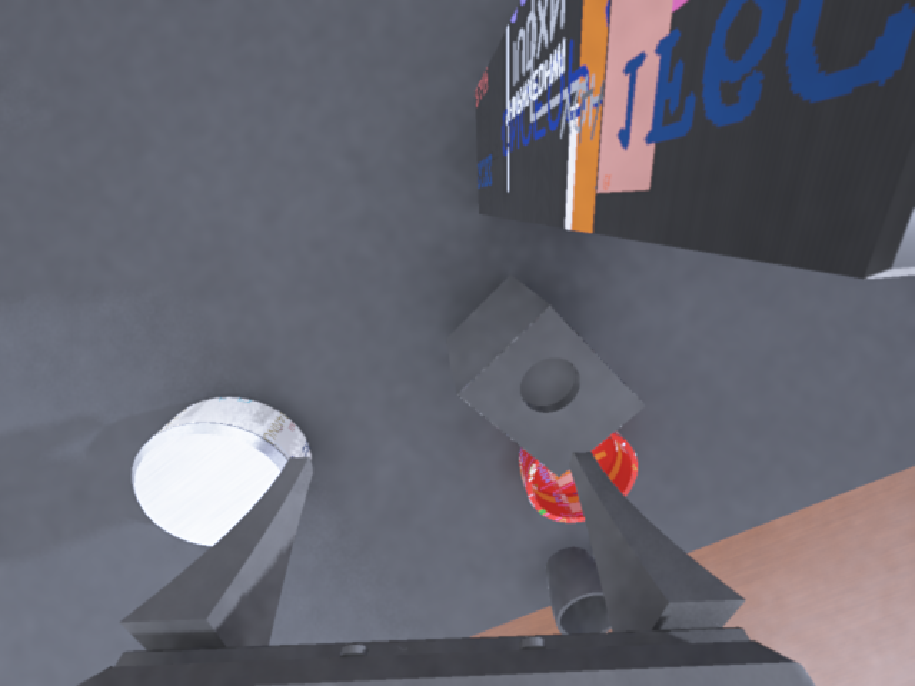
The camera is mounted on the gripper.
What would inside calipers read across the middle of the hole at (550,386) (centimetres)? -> 2.7 cm
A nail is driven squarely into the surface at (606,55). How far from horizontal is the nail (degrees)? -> 0 degrees
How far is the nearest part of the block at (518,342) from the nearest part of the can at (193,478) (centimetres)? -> 10.5 cm
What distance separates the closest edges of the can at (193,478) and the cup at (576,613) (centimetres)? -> 19.5 cm
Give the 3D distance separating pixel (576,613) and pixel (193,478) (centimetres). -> 28.5 cm
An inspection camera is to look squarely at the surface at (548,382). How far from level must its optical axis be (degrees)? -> 90 degrees
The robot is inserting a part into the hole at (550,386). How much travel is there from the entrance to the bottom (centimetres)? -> 0.6 cm
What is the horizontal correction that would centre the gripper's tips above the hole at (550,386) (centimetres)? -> 5.0 cm
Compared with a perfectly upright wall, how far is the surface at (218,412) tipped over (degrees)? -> 0 degrees
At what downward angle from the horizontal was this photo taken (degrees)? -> 68 degrees
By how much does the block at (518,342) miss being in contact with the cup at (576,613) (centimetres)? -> 13.4 cm
